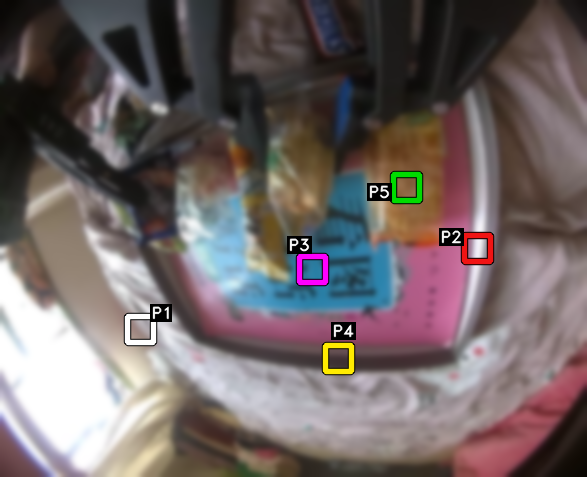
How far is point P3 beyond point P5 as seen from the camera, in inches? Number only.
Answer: 2.7
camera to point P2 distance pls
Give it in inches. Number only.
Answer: 4.5
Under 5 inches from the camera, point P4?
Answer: No.
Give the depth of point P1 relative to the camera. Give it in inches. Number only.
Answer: 49.8
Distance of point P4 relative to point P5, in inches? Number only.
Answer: 6.7
